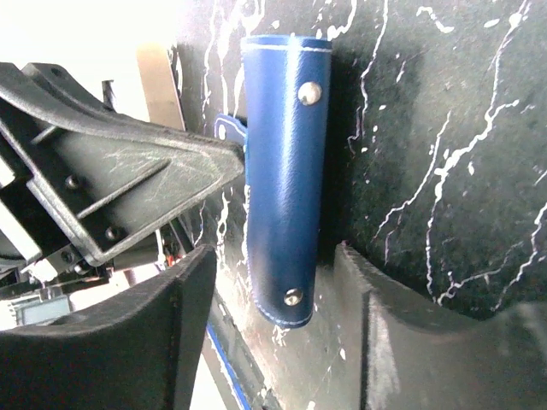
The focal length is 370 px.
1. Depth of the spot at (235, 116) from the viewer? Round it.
It's 0.22 m away.
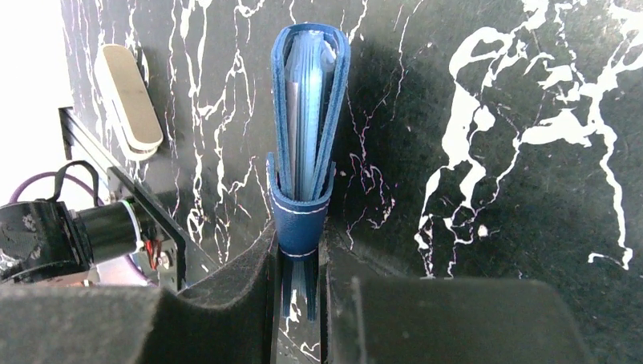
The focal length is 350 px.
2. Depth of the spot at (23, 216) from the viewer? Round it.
It's 0.31 m away.
